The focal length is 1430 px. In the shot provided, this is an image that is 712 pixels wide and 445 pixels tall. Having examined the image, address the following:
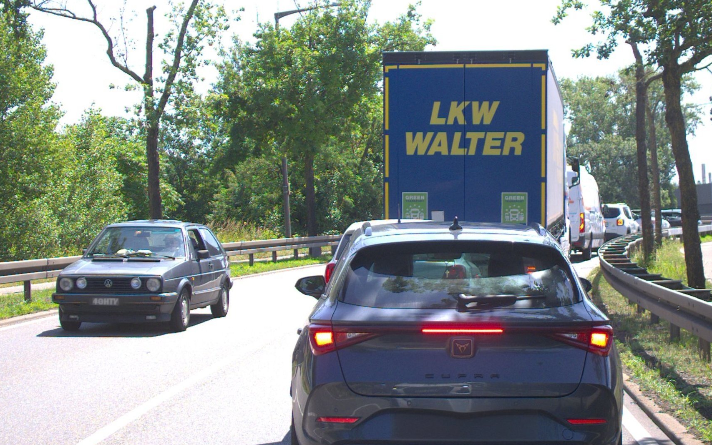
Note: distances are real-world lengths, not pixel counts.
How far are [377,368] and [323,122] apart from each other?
3625 cm

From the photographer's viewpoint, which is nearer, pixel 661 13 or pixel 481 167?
pixel 661 13

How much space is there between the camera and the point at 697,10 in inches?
697

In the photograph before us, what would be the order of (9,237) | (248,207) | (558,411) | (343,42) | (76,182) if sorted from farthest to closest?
(248,207), (343,42), (76,182), (9,237), (558,411)

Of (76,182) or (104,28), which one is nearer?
(104,28)

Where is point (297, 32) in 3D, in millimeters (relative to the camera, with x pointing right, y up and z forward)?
(-1762, 5684, 43119)

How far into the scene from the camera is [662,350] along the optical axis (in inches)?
563

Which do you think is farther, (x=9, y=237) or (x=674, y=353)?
(x=9, y=237)

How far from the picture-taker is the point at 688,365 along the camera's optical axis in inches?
504

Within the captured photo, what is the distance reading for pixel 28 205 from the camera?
34.7 metres

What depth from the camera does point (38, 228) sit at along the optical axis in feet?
114

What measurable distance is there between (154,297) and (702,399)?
9081 mm

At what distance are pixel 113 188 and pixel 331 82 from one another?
6995 millimetres

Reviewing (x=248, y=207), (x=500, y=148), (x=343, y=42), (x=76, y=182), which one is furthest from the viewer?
(x=248, y=207)

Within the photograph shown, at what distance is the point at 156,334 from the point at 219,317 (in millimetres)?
2870

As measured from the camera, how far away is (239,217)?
2309 inches

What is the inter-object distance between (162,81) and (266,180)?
87.7ft

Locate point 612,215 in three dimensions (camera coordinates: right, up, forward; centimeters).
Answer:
(806, 21, 4499)

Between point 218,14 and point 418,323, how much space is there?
26.0m

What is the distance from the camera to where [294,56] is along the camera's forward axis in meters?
41.8

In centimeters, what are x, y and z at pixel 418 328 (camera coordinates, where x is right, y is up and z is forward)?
(30, -49, 674)

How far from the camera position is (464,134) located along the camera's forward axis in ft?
73.1

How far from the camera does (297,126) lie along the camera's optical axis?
139 ft
